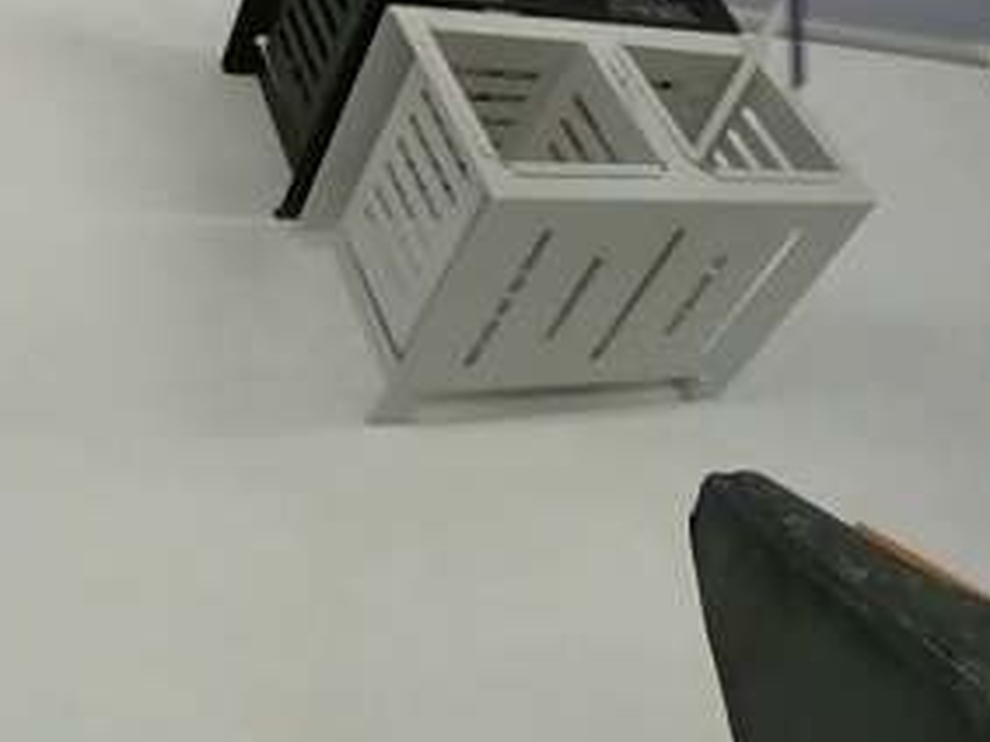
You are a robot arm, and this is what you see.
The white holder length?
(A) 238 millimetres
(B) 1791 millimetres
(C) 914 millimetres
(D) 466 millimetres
A

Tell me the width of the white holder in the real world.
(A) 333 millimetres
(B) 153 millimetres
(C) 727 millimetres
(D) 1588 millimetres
B

